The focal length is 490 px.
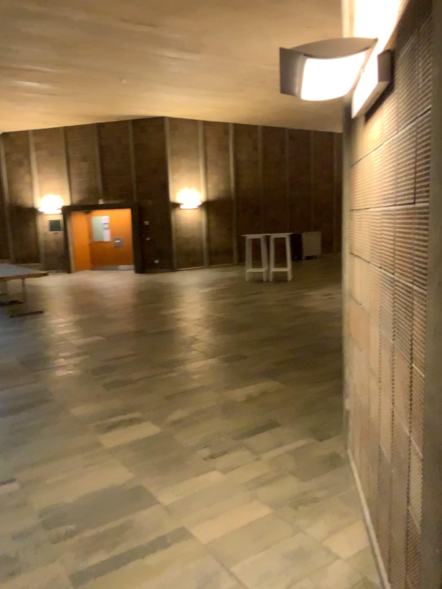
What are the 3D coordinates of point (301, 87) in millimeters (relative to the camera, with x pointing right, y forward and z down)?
(340, 2078, -877)

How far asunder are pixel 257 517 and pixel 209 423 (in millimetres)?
1231

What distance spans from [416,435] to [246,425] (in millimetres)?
2374

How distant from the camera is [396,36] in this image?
5.34 feet

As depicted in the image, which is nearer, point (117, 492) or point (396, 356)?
point (396, 356)

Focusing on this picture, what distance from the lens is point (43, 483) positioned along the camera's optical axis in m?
2.96

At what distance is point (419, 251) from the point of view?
1.39m

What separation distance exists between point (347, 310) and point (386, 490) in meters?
1.22

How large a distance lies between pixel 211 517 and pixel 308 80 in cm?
217

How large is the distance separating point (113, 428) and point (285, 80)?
2.77 metres

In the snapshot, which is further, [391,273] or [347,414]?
[347,414]

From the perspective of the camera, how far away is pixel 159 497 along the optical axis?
2.76 m

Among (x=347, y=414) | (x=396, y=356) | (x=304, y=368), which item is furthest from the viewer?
(x=304, y=368)

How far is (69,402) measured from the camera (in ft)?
13.9

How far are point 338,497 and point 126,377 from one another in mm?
2703

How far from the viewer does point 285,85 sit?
208cm

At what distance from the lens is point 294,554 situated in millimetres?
2248

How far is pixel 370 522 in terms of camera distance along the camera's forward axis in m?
2.30

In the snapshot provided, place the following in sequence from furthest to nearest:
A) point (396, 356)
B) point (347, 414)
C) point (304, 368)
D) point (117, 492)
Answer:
point (304, 368) > point (347, 414) > point (117, 492) > point (396, 356)

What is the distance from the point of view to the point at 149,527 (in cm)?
250

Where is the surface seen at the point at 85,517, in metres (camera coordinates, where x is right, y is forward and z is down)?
(-0.73, 2.59, 1.20)

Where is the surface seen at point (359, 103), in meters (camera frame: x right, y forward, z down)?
(0.60, 2.14, -0.83)
